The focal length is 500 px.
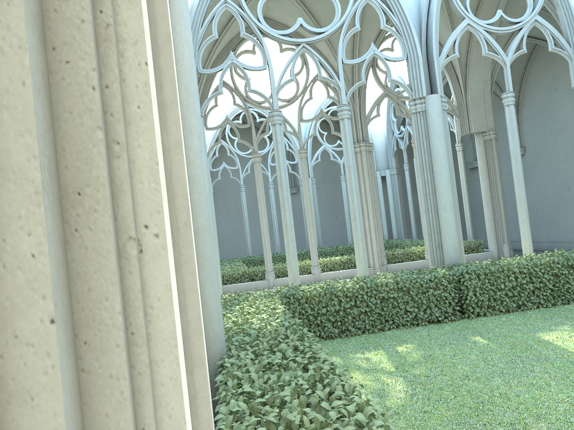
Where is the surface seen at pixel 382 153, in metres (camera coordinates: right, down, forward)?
(4.44, -2.88, 23.07)

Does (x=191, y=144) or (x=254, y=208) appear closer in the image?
(x=191, y=144)

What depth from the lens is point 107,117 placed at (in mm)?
419

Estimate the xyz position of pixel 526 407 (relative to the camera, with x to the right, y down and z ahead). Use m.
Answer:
(2.11, 1.70, 4.38)

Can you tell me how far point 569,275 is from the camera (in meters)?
8.55

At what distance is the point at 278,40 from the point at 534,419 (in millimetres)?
7257

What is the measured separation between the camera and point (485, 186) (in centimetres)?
1441

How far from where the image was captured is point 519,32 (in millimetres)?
9694

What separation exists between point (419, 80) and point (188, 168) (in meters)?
6.48

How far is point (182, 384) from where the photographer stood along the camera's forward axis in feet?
1.44

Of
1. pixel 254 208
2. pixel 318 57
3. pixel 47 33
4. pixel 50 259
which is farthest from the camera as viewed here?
pixel 254 208

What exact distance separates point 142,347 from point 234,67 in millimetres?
13946

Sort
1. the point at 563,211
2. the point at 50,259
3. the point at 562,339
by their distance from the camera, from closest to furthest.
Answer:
the point at 50,259
the point at 562,339
the point at 563,211

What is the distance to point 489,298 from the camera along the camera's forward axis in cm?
838

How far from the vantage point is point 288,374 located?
3.48 meters

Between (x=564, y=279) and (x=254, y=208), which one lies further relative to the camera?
(x=254, y=208)

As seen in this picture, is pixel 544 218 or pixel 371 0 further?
pixel 544 218

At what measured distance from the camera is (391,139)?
22.2 meters

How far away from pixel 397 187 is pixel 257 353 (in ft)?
61.7

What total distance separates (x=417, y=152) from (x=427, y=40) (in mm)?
2197

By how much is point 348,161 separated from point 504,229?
7.27m

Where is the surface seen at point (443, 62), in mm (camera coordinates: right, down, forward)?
(2985, -2899, 9470)

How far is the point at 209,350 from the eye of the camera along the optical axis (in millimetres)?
4089
